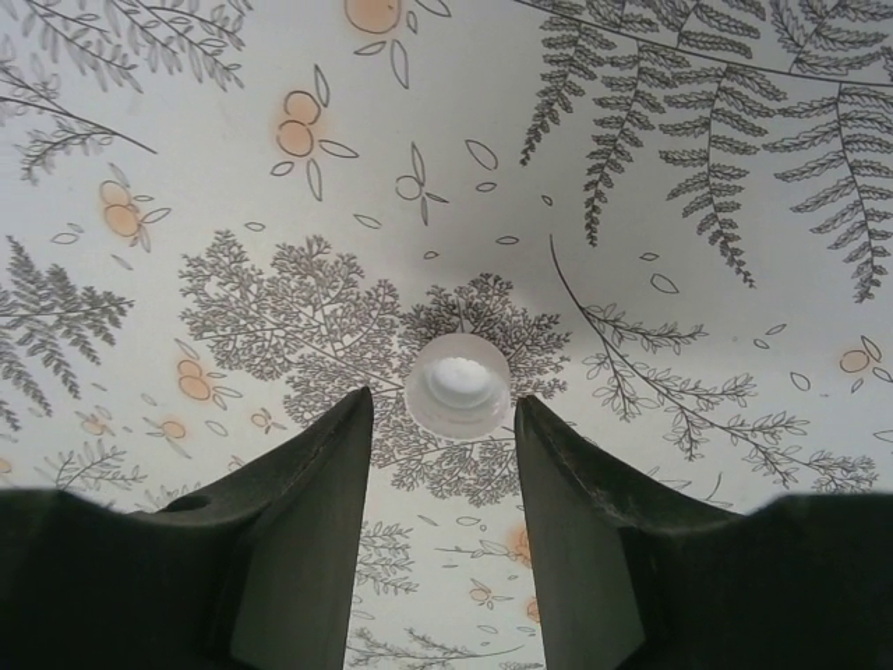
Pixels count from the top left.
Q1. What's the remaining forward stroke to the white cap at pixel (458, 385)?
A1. I'd say 0.6 inches.

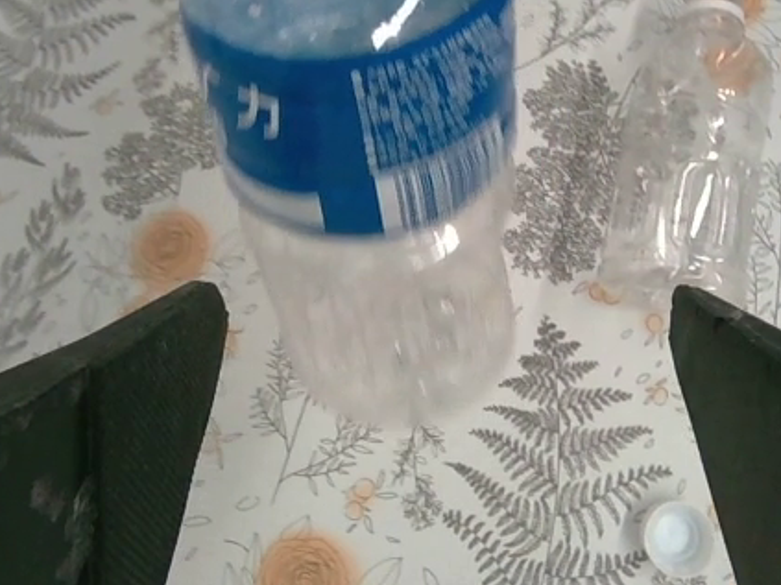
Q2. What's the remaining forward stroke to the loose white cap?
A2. I'd say 0.6 inches.

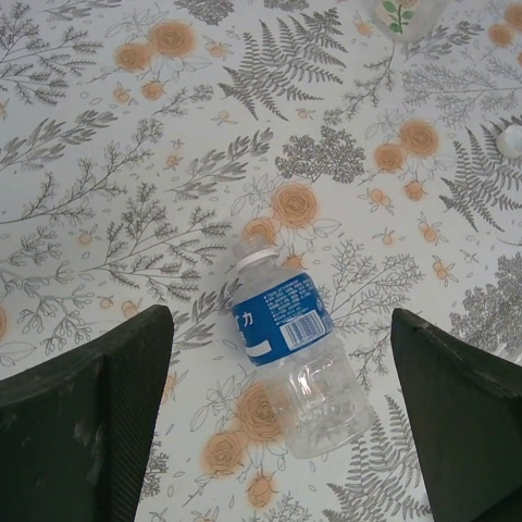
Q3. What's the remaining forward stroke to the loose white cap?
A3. I'd say 11.1 inches.

